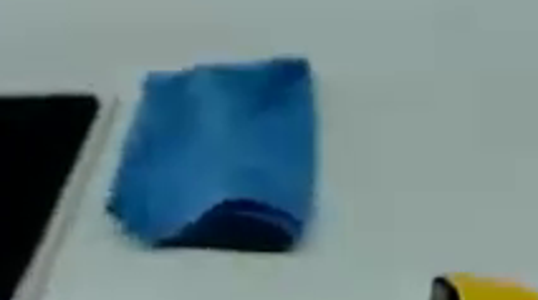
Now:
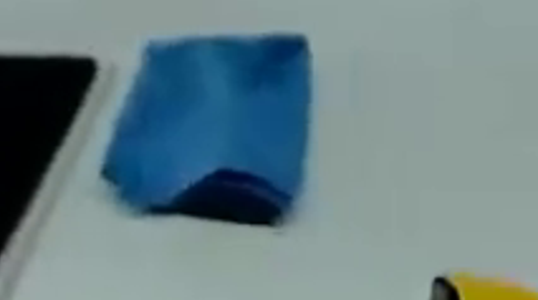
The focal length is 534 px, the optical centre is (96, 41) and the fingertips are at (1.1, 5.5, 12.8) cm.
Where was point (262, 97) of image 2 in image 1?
[268, 122]
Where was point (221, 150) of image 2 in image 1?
[228, 178]
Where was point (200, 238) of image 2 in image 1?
[210, 268]
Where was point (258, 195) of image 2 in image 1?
[269, 222]
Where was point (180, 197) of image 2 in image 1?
[189, 229]
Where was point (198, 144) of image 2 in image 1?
[204, 175]
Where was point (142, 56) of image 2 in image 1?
[143, 89]
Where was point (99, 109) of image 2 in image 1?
[103, 145]
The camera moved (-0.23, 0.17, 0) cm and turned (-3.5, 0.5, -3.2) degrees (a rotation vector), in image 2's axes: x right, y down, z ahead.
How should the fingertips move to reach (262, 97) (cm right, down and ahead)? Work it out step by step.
In image 1: (268, 122)
Lens distortion: small
Corrected for the turn = (268, 122) rotated by (3.5, -0.5, 3.2) degrees = (258, 98)
Disparity in x = 258 - 262 = -4 px, too small to triangulate
Estimated depth ≈ 23.2 cm
Right of the camera ≈ 7.5 cm
Down from the camera ≈ 2.5 cm
From the fingertips = (right, down, depth) - fingertips = (7.5, 2.5, 23.2) - (1.1, 5.5, 12.8) = (6.4, -3.0, 10.4) cm
Would closing now pinch that exact spot? no
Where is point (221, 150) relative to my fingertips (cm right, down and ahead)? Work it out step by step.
In image 1: (228, 178)
Lens distortion: small
Corrected for the turn = (228, 178) rotated by (3.5, -0.5, 3.2) degrees = (214, 150)
Disparity in x = 214 - 221 = -7 px, too small to triangulate
Estimated depth ≈ 20.7 cm
Right of the camera ≈ 5.0 cm
Down from the camera ≈ 4.3 cm
From the fingertips = (right, down, depth) - fingertips = (5.0, 4.3, 20.7) - (1.1, 5.5, 12.8) = (3.9, -1.2, 7.9) cm
Would closing now pinch that exact spot? no
